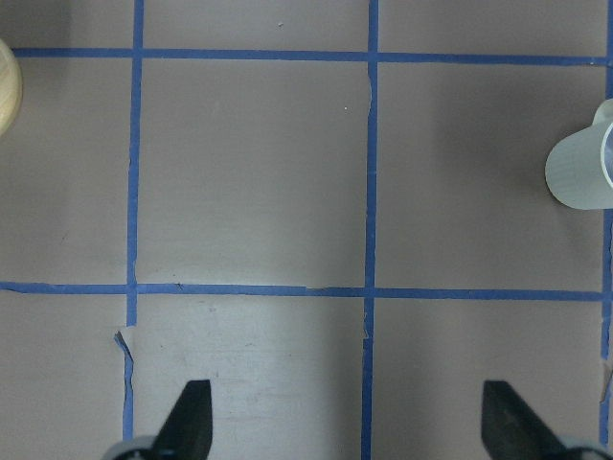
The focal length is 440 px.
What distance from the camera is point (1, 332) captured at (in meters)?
0.45

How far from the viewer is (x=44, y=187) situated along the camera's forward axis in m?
0.45

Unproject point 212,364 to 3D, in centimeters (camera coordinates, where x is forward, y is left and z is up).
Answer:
(44.9, 9.8, -13.4)

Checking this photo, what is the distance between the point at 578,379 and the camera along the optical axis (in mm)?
449

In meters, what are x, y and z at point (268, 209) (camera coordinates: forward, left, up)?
(0.451, 0.041, 0.023)

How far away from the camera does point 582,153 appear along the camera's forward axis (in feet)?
1.25

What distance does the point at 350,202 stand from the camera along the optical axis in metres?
0.45

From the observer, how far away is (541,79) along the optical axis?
45.2cm

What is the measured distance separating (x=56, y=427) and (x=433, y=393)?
15.12 inches

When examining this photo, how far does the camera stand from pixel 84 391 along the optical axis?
0.45 metres

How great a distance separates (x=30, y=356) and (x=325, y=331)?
300 mm

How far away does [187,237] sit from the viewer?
45.1cm

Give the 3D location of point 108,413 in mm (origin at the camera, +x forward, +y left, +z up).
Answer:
(449, 203, -184)

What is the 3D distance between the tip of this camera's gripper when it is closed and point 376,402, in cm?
31.6

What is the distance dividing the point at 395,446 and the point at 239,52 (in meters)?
0.43

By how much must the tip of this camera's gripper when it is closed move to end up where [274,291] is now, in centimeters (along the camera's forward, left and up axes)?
(28.9, 4.7, -0.3)

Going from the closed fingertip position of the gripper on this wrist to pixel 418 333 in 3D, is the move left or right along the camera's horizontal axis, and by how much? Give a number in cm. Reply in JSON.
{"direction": "right", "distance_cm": 9.8}

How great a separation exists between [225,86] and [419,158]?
21.0 centimetres

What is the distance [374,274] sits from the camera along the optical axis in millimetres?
450

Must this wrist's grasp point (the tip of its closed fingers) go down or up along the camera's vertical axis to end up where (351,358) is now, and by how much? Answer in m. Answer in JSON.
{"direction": "down", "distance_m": 0.071}

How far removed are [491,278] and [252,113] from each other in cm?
29.5

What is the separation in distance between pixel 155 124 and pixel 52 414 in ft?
1.03
